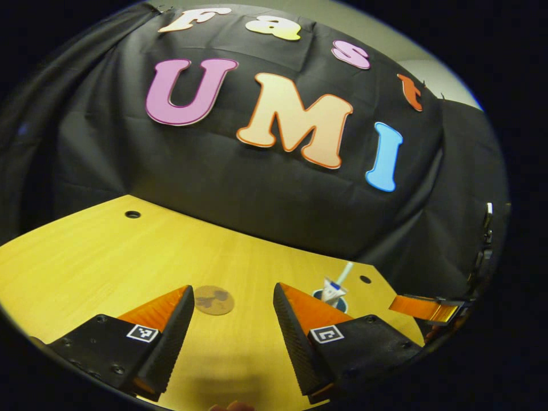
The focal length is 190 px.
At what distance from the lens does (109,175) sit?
481 mm

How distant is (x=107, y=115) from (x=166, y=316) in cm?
79.4

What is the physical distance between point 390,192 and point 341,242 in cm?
30.5

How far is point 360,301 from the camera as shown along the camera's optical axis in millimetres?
417

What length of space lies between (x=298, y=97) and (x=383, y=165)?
40.9 cm

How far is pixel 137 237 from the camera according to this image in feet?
1.153

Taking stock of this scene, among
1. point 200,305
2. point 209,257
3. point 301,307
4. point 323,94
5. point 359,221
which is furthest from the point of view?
point 359,221

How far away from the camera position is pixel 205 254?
0.414 m

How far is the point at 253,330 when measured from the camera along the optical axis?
24.5 centimetres

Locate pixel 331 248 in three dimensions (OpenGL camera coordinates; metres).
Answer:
(0.239, -0.191, -0.693)

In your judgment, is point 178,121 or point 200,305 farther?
point 178,121

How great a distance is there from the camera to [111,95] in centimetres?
35.8

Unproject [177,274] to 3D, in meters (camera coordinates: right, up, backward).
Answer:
(-0.188, -0.159, -0.305)

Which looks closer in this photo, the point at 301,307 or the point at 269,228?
the point at 301,307

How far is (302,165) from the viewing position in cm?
56.7

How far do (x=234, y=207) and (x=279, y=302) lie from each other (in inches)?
19.64

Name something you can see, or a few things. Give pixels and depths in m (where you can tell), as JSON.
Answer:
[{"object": "cup", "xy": [331, 299]}, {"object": "small round brown coaster", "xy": [213, 300], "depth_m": 0.281}, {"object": "toothbrush", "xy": [345, 273]}]

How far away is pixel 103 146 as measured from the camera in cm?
43.5
